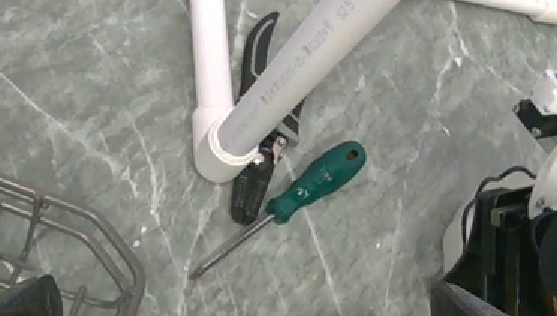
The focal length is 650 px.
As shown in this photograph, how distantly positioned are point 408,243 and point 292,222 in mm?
96

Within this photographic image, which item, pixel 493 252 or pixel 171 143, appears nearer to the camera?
pixel 493 252

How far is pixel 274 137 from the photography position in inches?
18.54

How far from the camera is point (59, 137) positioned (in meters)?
0.419

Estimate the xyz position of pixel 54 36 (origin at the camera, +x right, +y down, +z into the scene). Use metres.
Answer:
(-0.151, -0.081, 0.444)

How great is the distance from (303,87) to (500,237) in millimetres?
145

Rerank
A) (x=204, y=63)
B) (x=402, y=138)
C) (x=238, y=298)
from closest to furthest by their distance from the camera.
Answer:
(x=238, y=298)
(x=204, y=63)
(x=402, y=138)

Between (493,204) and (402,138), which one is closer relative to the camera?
(493,204)

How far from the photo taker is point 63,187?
40.7 cm

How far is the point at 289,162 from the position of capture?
47.8 cm

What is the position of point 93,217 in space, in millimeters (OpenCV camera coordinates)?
(-116, 38, 402)

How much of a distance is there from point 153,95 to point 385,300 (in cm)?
22.2

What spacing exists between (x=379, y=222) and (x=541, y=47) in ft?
0.913

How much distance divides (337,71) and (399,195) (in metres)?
0.111

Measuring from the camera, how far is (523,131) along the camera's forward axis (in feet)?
1.920

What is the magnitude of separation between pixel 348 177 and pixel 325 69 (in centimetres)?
17.0

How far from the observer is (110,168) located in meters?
0.424

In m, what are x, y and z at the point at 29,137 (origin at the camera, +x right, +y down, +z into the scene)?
(-0.158, -0.013, 0.411)

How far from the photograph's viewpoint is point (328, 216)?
47.4 centimetres

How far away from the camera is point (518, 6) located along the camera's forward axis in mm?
622

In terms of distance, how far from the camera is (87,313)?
1.257ft

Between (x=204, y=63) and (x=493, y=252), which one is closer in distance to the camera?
(x=493, y=252)

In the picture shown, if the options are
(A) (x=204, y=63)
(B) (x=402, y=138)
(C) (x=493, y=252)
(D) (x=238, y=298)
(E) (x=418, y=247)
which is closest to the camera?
(C) (x=493, y=252)
